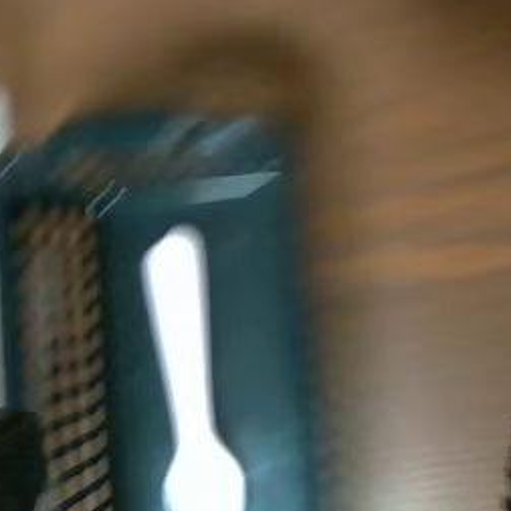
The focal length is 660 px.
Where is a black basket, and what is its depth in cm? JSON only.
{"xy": [144, 172], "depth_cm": 31.6}
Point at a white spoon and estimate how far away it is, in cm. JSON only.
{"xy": [207, 477], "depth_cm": 33.3}
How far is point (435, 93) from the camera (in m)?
0.33
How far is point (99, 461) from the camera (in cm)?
32.8
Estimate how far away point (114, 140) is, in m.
0.27
